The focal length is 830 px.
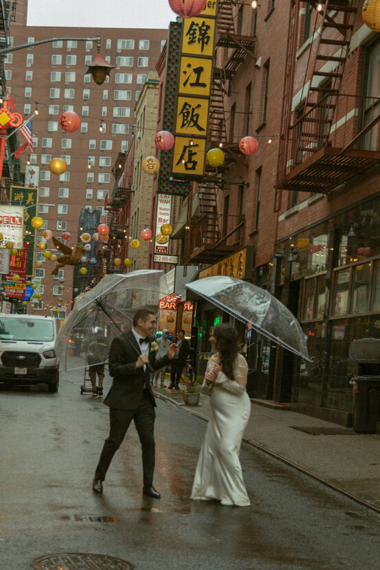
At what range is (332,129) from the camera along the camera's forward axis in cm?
1848

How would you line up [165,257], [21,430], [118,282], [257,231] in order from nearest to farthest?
[118,282], [21,430], [257,231], [165,257]

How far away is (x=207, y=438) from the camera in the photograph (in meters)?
8.59

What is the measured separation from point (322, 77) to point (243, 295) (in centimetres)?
1163

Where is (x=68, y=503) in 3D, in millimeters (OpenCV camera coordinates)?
(-1132, 2037, 7801)

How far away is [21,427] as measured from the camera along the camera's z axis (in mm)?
13708

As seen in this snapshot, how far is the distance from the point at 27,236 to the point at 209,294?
46.9 meters

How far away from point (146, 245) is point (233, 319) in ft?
113

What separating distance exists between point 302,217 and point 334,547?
1476 centimetres

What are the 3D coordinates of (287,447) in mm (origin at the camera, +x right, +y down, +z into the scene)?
(1536, 2569, 13225)

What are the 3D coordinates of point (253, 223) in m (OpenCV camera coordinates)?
(2.05, -1.98, 26.86)

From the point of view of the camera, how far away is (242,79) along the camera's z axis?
3031cm

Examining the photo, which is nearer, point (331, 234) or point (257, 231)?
point (331, 234)

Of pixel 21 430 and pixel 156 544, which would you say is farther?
pixel 21 430

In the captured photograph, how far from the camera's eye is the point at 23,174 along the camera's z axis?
77.4 m

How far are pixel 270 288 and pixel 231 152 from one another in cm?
647

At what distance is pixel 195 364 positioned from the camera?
117 feet

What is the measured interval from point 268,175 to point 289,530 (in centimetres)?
1854

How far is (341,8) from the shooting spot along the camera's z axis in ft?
57.0

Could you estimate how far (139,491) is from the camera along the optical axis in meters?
8.67

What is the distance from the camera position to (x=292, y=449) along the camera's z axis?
13.1 metres

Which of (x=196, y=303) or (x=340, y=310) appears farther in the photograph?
(x=196, y=303)

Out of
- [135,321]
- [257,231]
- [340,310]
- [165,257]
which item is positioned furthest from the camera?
[165,257]
